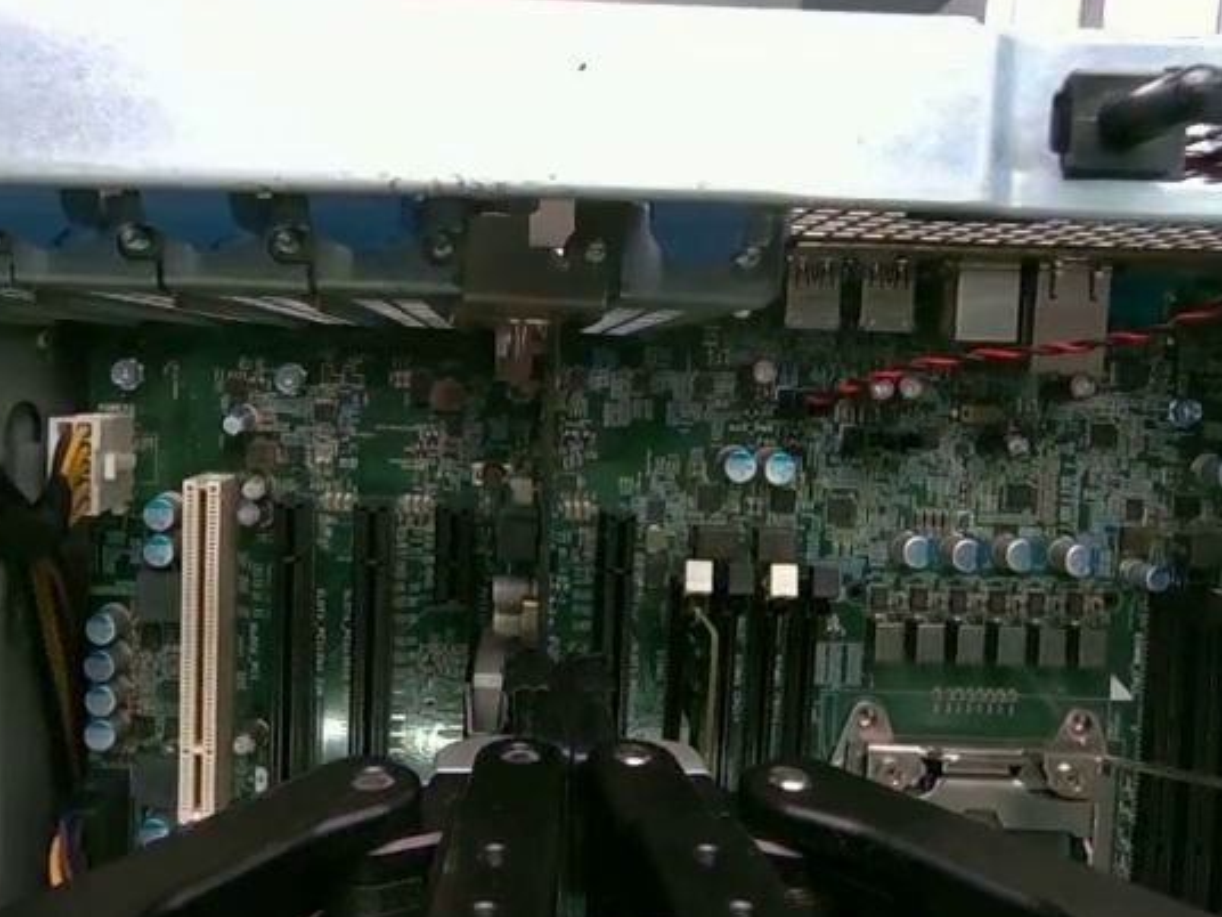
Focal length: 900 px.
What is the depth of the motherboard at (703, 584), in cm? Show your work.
True size: about 27.2 cm
Edge pixels: (96, 565), (1149, 599)
Size in the image = sqrt((1149 - 96)^2 + (599 - 565)^2) = 1054 px
Depth = focal length * true size / size in the image = 900 * 27.2 / 1054 = 23.2 cm
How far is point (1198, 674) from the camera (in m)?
0.226
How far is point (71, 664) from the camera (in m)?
0.222
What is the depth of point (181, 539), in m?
0.227
